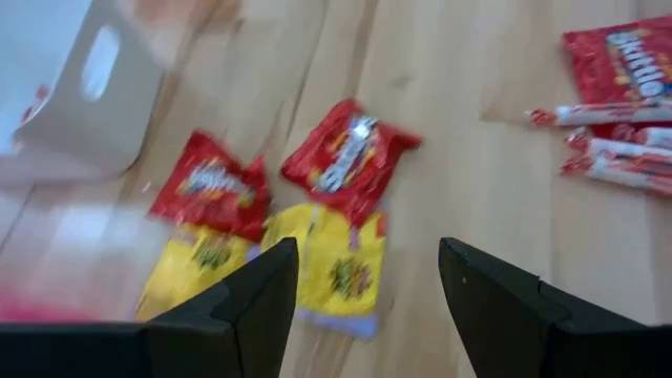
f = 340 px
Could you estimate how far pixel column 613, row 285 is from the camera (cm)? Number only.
17.5
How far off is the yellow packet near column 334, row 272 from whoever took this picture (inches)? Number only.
7.9
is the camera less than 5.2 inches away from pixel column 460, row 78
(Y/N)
N
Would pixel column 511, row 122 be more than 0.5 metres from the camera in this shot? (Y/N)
N
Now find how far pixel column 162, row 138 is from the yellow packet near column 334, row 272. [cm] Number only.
19.0
